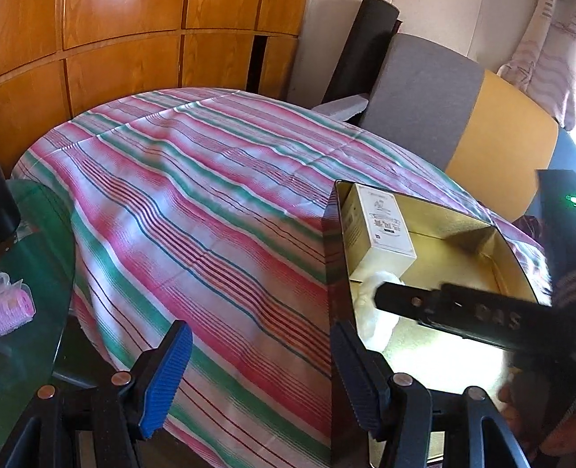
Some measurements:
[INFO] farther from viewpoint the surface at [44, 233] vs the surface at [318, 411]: the surface at [44, 233]
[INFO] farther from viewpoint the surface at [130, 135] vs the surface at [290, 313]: the surface at [130, 135]
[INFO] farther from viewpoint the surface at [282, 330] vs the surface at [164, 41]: the surface at [164, 41]
